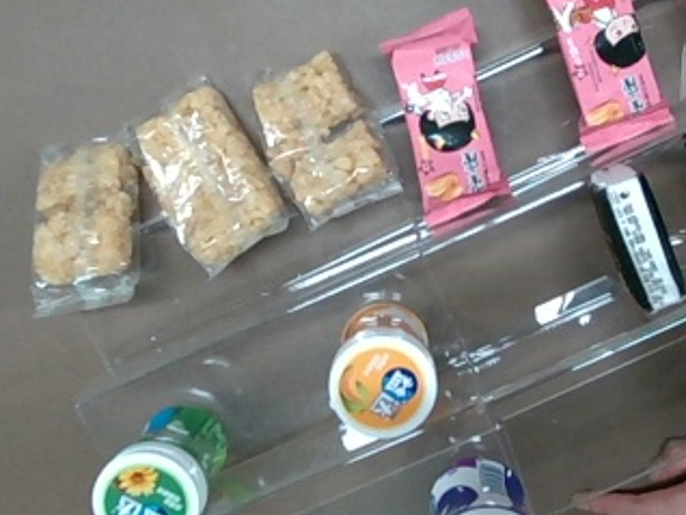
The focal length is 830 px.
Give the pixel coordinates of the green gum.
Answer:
[152, 496]

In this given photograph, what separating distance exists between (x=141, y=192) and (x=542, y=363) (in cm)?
30.2

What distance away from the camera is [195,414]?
1.669ft

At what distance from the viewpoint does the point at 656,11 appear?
53.6cm

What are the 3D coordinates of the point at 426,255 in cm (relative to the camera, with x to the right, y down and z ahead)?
(5.8, -0.1, 57.2)

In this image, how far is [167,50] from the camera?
22.56 inches

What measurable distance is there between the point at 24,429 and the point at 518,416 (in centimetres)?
35.4

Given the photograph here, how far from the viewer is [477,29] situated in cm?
55.2

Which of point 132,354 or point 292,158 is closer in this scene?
point 292,158

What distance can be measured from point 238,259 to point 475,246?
165 millimetres

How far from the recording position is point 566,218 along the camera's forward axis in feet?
1.859

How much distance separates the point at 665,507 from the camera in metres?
0.488

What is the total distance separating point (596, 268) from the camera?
0.570m

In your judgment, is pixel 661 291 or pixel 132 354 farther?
pixel 132 354

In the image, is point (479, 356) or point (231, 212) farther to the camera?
point (479, 356)

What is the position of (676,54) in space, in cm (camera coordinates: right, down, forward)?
(22.5, -13.7, 53.9)

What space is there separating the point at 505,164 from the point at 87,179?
0.907ft

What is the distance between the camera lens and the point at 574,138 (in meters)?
0.556
